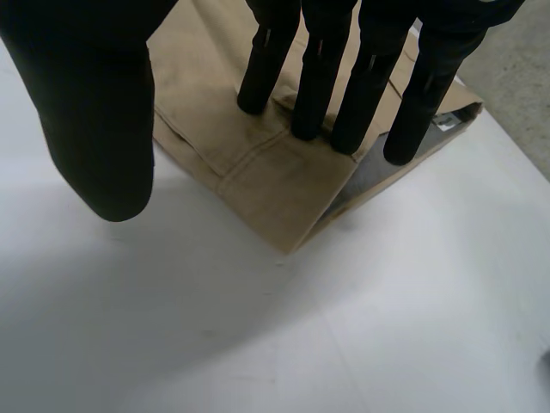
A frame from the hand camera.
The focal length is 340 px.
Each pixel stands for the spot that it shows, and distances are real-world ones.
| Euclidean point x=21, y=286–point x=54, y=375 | 26 mm. |
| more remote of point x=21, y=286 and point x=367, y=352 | Point x=367, y=352. |
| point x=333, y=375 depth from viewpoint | 131 mm. |
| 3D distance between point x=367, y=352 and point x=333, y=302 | 25 mm. |
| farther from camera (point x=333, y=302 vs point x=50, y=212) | Point x=333, y=302. |
